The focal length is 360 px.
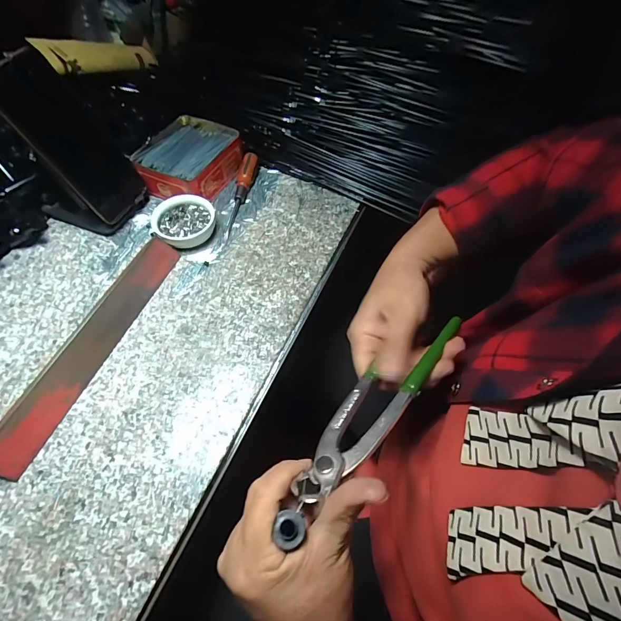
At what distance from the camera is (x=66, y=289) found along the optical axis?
0.409 m

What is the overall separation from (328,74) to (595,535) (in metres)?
0.581

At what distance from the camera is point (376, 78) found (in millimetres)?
516

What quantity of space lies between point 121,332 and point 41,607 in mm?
222

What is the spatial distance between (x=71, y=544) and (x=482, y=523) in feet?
0.971

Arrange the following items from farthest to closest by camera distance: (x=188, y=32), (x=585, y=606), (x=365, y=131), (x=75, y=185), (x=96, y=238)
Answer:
(x=188, y=32) > (x=365, y=131) > (x=96, y=238) > (x=75, y=185) > (x=585, y=606)

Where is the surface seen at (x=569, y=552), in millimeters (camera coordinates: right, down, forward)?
(124, 116, 174)

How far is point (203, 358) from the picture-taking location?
0.362 m

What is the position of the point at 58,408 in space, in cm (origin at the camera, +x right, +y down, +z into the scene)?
(-22.8, 8.9, 32.8)

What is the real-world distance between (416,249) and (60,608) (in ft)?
1.263

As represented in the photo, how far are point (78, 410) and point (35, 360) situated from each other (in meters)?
0.078

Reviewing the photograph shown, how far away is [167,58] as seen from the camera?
0.581 meters

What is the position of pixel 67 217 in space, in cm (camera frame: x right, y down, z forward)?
(-30.7, -11.8, 46.0)

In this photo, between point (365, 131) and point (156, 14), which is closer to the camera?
point (365, 131)

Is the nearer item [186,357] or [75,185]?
[186,357]

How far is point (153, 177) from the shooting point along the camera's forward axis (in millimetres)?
460

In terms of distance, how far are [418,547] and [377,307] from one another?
200 millimetres

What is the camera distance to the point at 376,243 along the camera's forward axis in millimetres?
758

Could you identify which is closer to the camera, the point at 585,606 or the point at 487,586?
the point at 585,606

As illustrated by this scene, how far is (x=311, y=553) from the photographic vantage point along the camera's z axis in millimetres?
195

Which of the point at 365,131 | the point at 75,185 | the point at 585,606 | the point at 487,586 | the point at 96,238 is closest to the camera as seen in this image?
the point at 585,606

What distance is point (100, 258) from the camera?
435 mm

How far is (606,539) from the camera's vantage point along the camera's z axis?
0.537ft
